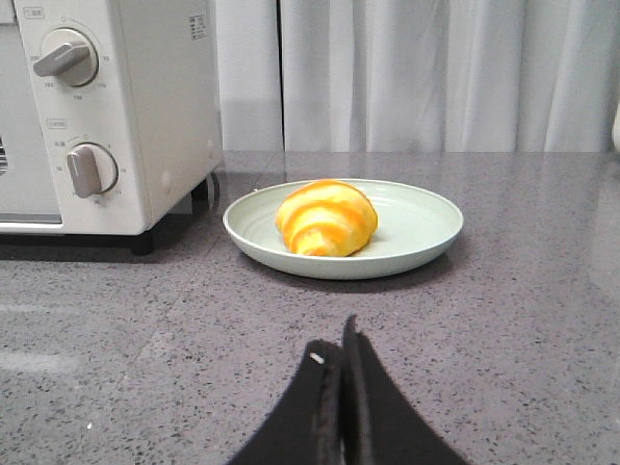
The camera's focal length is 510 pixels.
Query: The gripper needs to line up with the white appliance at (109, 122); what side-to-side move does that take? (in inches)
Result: left 6
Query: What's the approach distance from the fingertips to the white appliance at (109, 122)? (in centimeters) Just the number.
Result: 26
